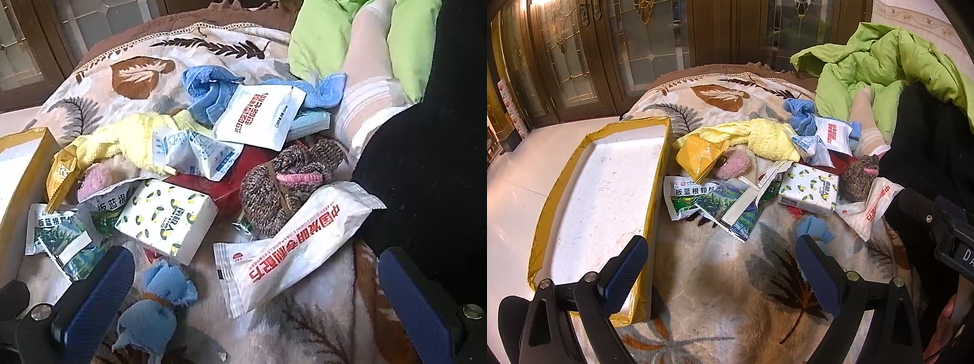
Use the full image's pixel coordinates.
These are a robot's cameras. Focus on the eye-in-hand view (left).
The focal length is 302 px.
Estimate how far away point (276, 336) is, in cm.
18.4
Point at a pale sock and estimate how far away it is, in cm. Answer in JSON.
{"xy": [364, 100], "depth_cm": 28.4}
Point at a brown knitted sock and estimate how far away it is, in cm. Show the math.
Pixel: (286, 188)
Opposite edges: (245, 218), (329, 139)
Apparent size = √((329 - 245)² + (218 - 139)²) = 115 px
Real size ≈ 9.0 cm
Distance from the camera = focal length × real size / apparent size = 302 × 9.0 / 115 = 23.6 cm
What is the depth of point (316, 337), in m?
0.18
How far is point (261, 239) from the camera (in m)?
0.23
